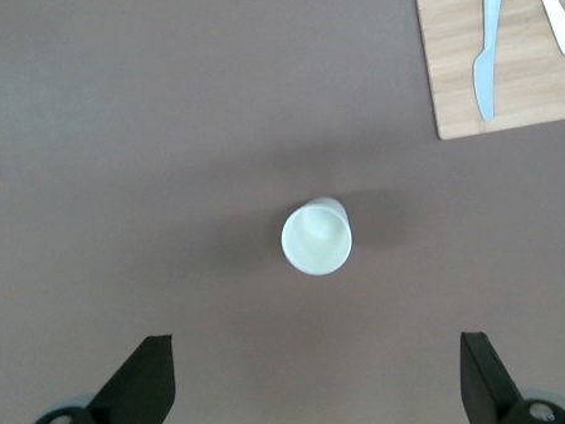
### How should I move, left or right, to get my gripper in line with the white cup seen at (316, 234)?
Hmm, left.

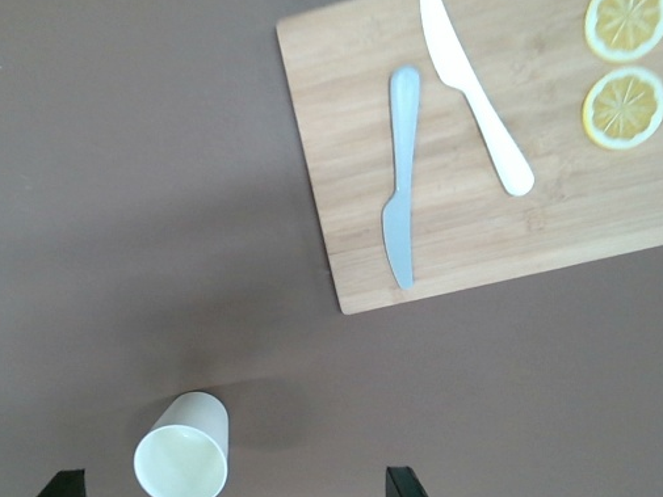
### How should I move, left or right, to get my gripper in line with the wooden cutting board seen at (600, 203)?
Hmm, right.

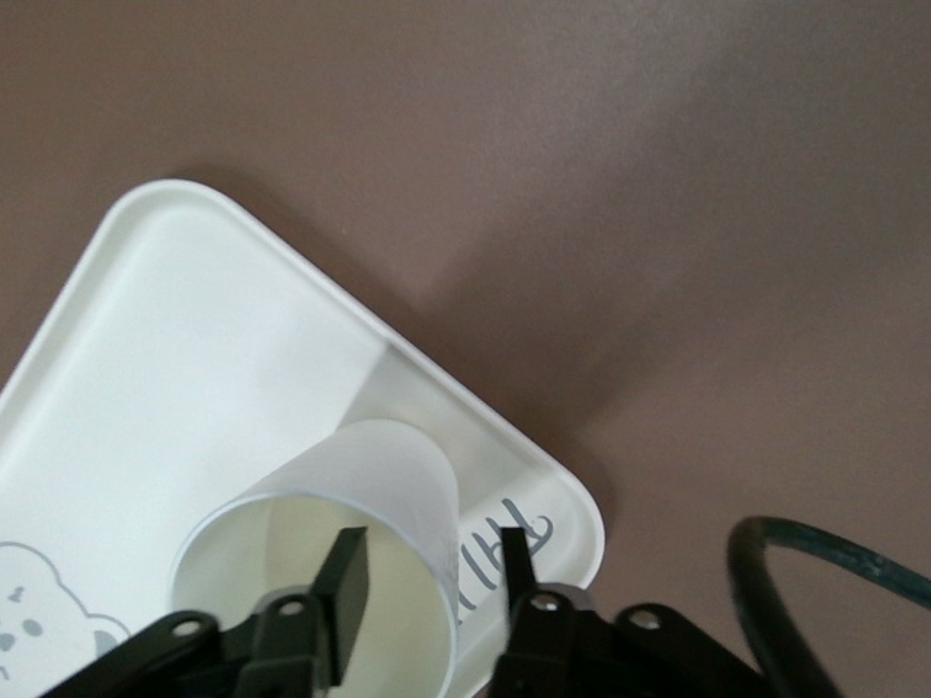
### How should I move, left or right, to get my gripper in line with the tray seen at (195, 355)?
Hmm, left.

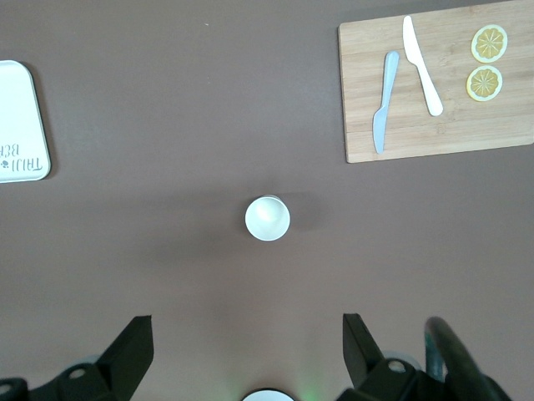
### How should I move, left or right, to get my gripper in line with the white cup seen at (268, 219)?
Hmm, right.

